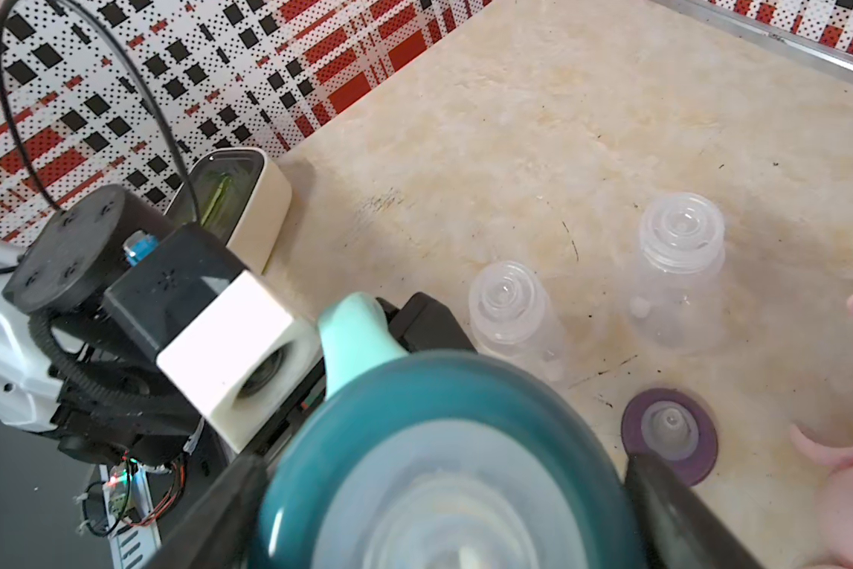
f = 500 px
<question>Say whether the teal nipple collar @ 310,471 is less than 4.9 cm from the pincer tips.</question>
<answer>Yes.</answer>
